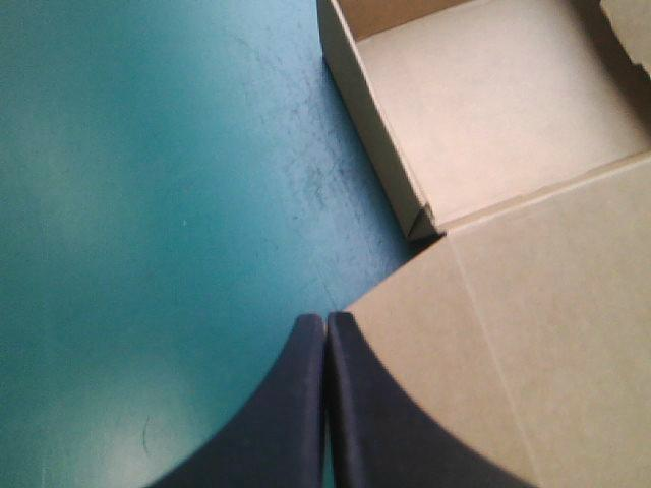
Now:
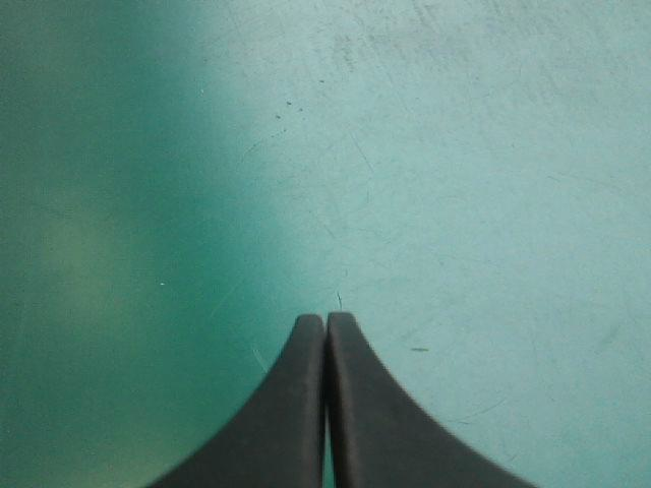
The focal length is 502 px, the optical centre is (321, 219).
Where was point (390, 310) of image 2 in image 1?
hidden
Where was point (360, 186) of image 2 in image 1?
hidden
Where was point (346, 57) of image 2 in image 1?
[318, 196]
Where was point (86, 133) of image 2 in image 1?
[83, 270]
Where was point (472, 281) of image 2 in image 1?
hidden
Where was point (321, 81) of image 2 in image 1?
[295, 222]
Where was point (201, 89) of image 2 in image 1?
[186, 226]
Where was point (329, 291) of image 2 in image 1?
hidden
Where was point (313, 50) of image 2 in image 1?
[288, 186]
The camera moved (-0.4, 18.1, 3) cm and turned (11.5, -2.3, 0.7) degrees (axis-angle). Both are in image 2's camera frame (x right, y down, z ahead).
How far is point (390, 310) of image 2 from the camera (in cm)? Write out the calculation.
Match in image 1: hidden, so can't triangulate
Depth ≈ 28.2 cm
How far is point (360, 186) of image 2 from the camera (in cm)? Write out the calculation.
Match in image 1: hidden, so can't triangulate
Depth ≈ 31.9 cm
